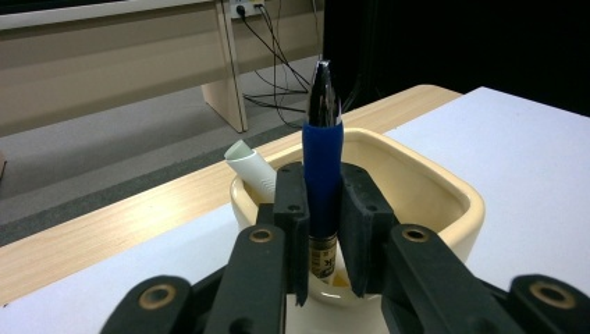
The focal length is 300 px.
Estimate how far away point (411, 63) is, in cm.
119.4
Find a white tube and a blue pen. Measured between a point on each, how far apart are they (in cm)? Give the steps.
White tube: pixel (246, 163), depth ≈ 12.4 cm
Blue pen: pixel (322, 127), depth ≈ 8.8 cm
Offset in the image plane ≈ 2.9 cm
Depth offset = 12.4 - 8.8 = 3.6 cm
Straight-line distance = √(offset in the image plane² + depth offset²) = √(2.9² + 3.6²) = 4.6 cm
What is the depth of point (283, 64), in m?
1.684
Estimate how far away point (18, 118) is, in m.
1.190
